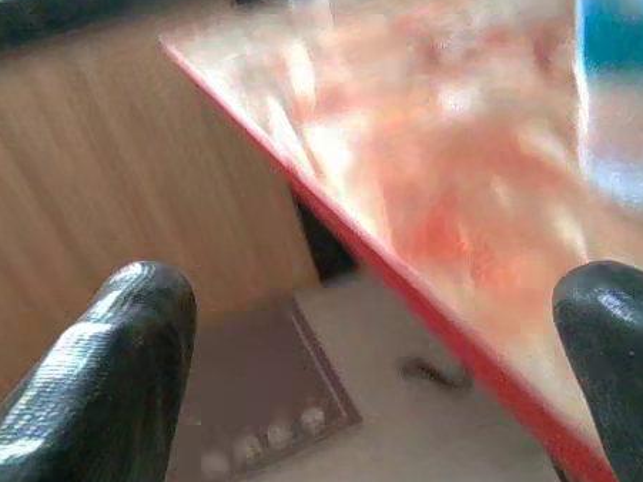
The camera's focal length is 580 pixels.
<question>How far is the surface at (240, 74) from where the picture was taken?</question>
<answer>approx. 46.7 centimeters</answer>
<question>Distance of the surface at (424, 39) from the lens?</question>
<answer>approx. 43.3 centimeters</answer>
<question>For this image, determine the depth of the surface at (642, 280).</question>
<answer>approx. 8.5 centimeters</answer>
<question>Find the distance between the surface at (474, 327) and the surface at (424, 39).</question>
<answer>approx. 32.7 centimeters</answer>
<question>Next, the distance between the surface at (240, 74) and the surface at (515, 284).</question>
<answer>approx. 35.2 centimeters</answer>
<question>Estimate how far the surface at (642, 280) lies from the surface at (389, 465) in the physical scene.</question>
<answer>approx. 93.1 centimeters</answer>
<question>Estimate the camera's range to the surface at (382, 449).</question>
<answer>approx. 97.0 centimeters</answer>
